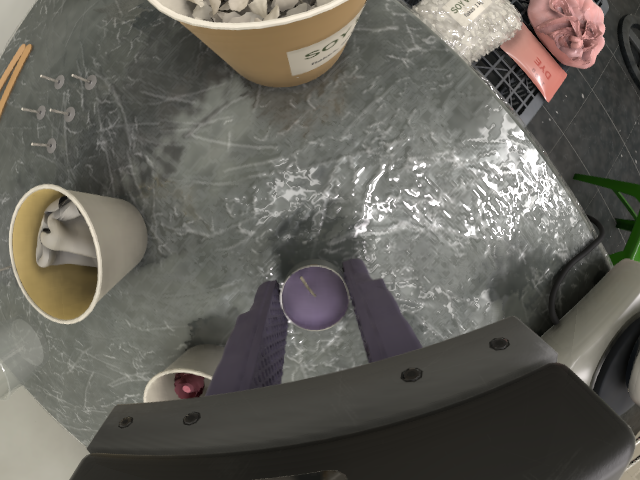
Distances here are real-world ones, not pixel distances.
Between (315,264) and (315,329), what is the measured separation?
0.036m

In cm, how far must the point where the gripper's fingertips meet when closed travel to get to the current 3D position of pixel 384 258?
6.1

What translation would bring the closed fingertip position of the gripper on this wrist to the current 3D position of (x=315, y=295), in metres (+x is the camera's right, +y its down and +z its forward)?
(0.001, 0.002, -0.009)

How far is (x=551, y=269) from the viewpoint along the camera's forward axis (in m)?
0.224

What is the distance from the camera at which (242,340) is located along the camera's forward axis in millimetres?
119

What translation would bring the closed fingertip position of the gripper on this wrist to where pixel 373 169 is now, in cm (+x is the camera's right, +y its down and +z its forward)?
(3.8, -7.4, 2.7)

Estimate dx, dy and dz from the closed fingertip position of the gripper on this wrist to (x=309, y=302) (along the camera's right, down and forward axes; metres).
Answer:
(-0.003, 0.006, -0.007)

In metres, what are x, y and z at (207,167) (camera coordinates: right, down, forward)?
(-0.075, -0.048, 0.208)

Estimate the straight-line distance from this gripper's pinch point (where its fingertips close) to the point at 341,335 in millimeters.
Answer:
64

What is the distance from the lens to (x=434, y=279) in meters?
0.224

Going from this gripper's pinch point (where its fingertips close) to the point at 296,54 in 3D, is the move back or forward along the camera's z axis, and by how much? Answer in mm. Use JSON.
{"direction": "back", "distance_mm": 50}

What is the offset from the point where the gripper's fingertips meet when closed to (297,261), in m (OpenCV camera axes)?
(-0.012, -0.013, 0.036)

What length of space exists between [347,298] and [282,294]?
35 mm

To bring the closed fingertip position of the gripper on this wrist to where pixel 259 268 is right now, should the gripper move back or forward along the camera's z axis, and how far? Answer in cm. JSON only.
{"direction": "forward", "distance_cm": 3.7}

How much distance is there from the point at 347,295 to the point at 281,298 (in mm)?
35

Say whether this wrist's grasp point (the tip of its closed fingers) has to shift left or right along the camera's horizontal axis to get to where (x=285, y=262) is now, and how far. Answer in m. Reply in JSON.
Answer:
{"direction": "left", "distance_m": 0.020}

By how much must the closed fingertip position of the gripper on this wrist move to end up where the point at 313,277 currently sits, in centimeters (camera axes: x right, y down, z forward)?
(0.0, -0.8, -1.0)

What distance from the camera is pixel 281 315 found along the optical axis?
16.7 centimetres

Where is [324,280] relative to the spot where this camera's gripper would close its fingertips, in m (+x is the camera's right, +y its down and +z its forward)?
(0.005, -0.006, -0.010)

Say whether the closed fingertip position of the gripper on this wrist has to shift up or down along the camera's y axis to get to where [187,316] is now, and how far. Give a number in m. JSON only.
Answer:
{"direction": "down", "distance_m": 0.028}
